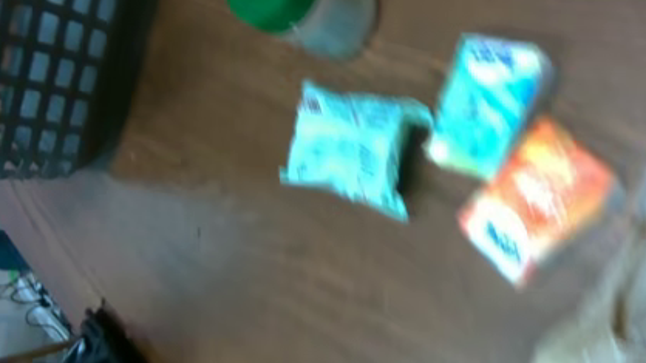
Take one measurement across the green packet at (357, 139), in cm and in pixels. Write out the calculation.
True size: about 7.0 cm
Endpoints: (343, 196), (370, 94)
Size in pixels = sqrt((370 - 343)^2 + (196 - 94)^2) = 106 px
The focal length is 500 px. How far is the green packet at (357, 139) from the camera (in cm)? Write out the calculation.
Distance = focal length * true size / size in pixels = 500 * 7.0 / 106 = 33.0 cm
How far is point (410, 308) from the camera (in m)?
0.333
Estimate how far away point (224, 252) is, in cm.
44.7
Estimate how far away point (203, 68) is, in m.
0.479
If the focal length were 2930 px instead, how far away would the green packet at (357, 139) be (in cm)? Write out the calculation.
Distance = focal length * true size / size in pixels = 2930 * 7.0 / 106 = 193.5 cm
